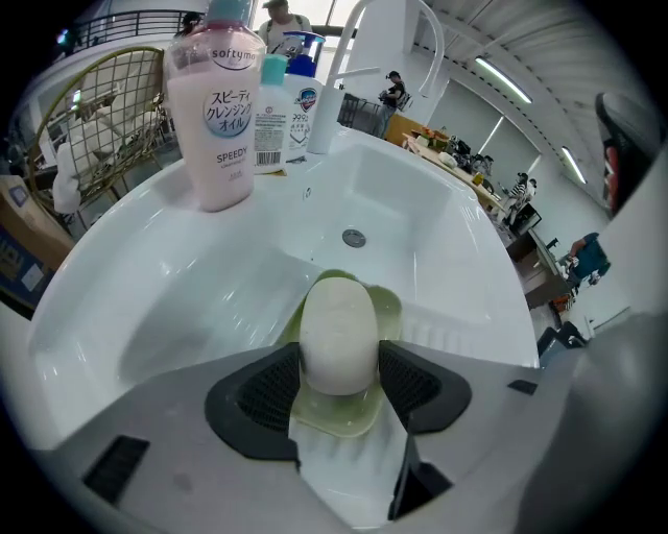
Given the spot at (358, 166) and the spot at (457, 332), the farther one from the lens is the spot at (358, 166).
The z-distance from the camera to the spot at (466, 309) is 17.0cm.
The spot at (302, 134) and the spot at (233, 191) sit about 13.4cm from each other.
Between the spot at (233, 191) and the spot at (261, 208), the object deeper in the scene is the spot at (261, 208).
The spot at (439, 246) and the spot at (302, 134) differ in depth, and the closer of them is the spot at (302, 134).
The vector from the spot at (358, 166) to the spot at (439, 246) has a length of 29.8cm.
